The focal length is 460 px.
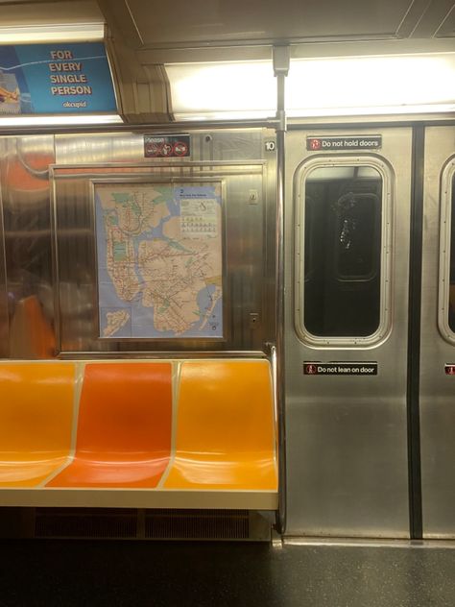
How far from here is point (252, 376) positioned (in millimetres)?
2893

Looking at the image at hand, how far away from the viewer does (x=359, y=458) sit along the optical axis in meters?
3.07

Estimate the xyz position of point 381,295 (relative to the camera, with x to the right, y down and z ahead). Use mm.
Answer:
(1016, -54, 3037)

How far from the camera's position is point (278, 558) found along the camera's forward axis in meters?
2.84

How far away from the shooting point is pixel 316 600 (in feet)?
8.20

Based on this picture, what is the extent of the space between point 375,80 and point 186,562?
3.04 metres

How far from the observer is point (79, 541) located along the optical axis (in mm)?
3016

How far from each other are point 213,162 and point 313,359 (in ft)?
4.76

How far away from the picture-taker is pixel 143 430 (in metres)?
2.89

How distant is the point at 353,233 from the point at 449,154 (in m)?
0.79

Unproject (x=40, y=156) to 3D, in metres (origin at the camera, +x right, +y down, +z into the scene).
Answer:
(-1.24, -0.98, 3.05)

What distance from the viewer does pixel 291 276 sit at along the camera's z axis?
120 inches

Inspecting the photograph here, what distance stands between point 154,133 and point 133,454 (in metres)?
2.05

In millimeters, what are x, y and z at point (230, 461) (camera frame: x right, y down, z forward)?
(20, 944, 2754)

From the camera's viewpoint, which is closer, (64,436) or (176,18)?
(176,18)

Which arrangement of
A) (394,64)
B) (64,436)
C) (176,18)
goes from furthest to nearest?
(64,436)
(394,64)
(176,18)

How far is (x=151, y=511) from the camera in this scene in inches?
119

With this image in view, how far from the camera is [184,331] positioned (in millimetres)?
3096

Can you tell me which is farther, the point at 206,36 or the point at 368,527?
the point at 368,527

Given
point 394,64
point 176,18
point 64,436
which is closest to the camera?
point 176,18

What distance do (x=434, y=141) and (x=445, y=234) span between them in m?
0.60

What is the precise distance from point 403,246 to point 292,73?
128 cm
